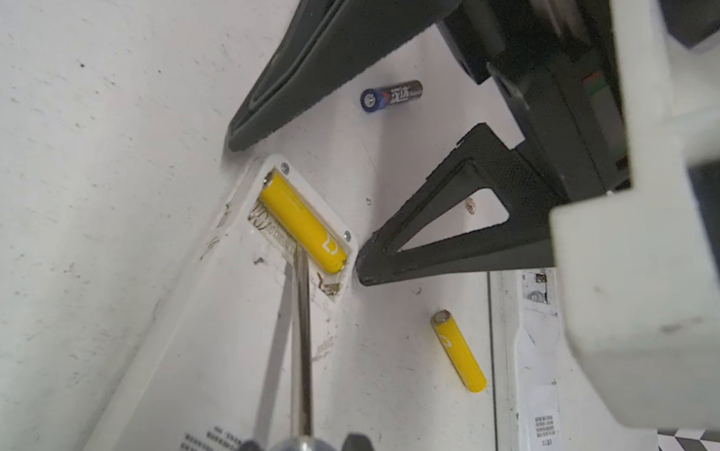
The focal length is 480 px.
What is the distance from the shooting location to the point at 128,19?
13.3 cm

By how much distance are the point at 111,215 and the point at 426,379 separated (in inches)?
6.30

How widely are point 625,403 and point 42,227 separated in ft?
0.404

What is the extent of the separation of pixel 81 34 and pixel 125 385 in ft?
0.300

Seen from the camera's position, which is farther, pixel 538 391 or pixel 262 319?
pixel 538 391

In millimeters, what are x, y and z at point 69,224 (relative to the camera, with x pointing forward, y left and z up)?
(113, 75, 0)

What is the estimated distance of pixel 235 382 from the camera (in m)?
0.130

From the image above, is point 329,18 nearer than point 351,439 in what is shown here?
No

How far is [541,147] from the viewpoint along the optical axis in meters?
0.127

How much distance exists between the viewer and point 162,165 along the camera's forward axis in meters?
0.136

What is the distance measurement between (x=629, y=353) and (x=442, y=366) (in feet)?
0.585

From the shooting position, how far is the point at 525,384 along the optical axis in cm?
27.3

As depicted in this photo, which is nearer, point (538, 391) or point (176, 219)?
point (176, 219)

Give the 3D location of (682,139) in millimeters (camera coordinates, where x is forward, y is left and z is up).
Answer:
(77, -46, 12)

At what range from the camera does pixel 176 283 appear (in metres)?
0.133

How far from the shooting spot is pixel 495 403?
0.908 ft

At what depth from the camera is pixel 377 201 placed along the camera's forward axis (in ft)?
0.726

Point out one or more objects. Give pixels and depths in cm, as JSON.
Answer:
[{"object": "loose yellow battery", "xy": [459, 350], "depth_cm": 23.8}, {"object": "dark battery", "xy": [390, 96], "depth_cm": 22.8}]
